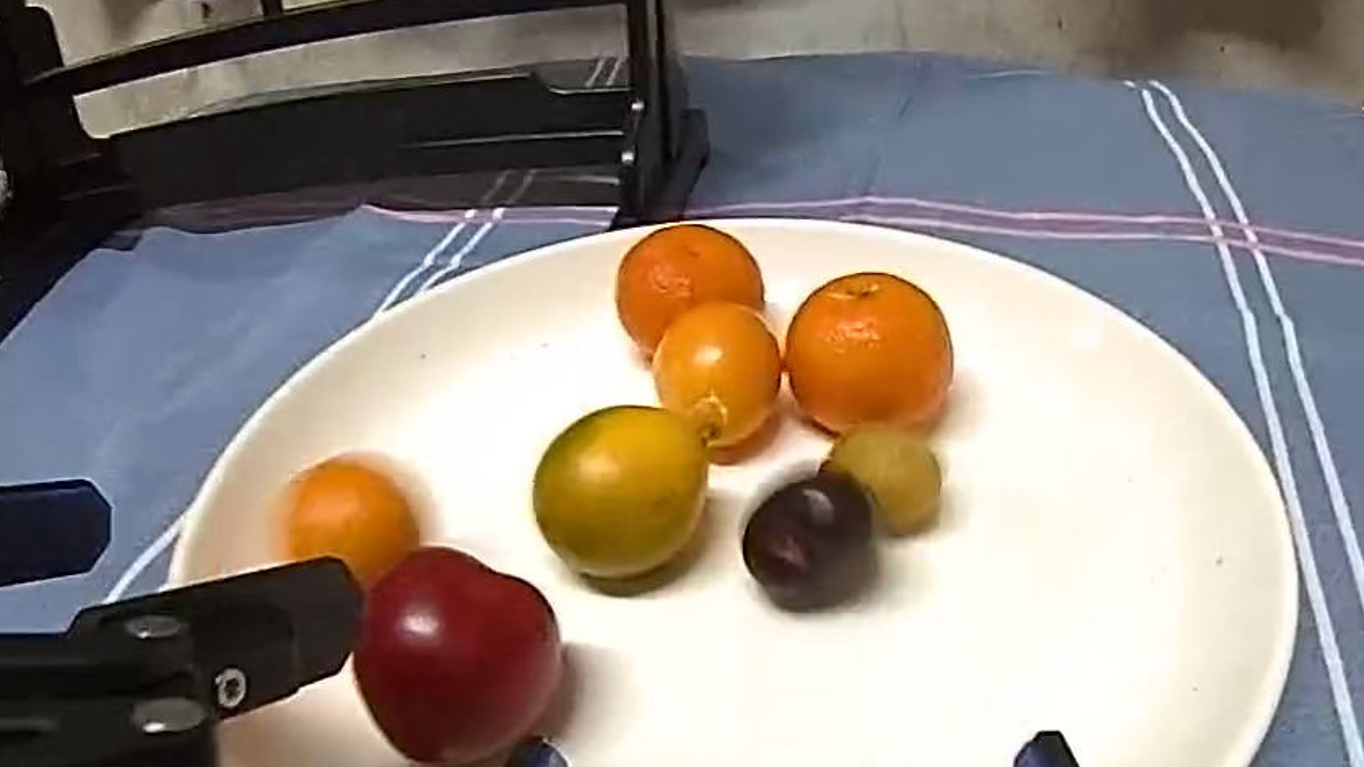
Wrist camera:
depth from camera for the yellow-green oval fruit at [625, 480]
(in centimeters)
21 cm
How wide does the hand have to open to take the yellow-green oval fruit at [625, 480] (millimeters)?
38 mm
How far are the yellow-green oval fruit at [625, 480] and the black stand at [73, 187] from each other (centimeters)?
43 cm
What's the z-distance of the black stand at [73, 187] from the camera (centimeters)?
41 cm
